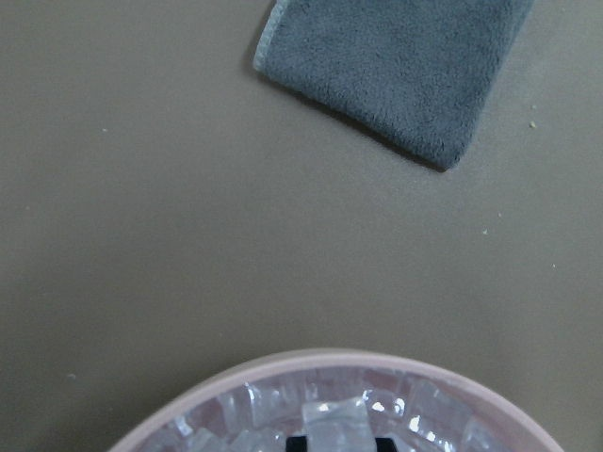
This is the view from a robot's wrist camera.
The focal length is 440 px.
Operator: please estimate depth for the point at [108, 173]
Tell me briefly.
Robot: 22.1 centimetres from the camera.
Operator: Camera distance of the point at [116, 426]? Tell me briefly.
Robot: The depth is 21.7 centimetres.
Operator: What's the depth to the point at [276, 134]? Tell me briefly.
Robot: Looks like 23.2 centimetres.
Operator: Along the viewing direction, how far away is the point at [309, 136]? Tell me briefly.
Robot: About 23.4 centimetres from the camera.
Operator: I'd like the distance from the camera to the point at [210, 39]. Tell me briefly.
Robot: About 22.9 centimetres from the camera.
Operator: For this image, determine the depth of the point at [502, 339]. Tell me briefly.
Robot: 24.6 centimetres or so.
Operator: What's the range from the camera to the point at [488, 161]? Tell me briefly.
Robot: Roughly 24.8 centimetres.
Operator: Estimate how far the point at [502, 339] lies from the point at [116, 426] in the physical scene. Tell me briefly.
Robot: I get 21.1 centimetres.
